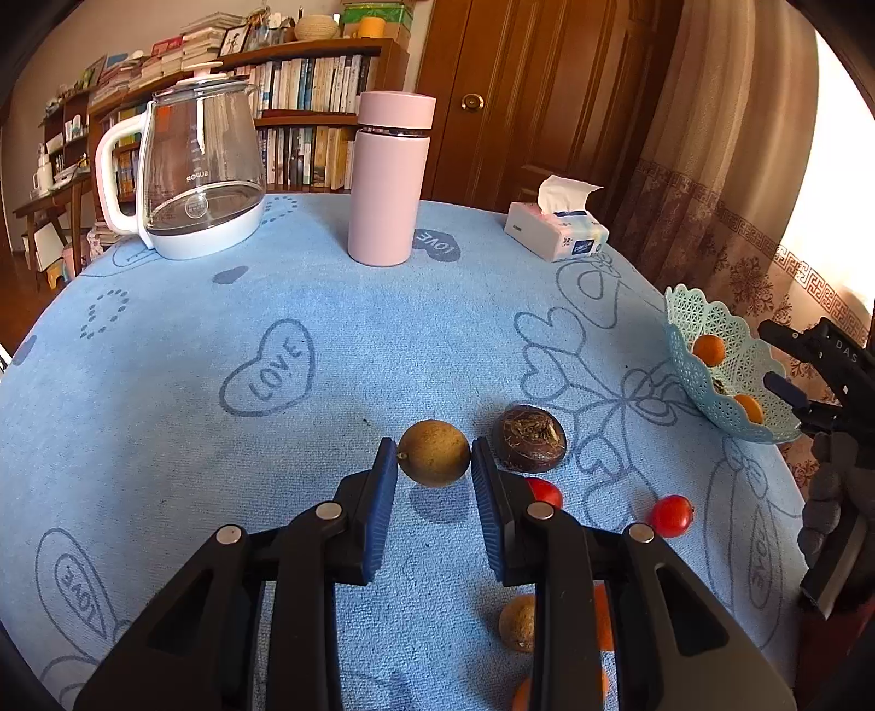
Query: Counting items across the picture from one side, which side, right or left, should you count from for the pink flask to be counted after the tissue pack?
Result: right
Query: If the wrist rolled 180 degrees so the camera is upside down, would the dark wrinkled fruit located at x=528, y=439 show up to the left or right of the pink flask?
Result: left
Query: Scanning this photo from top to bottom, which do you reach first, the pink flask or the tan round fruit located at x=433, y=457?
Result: the pink flask
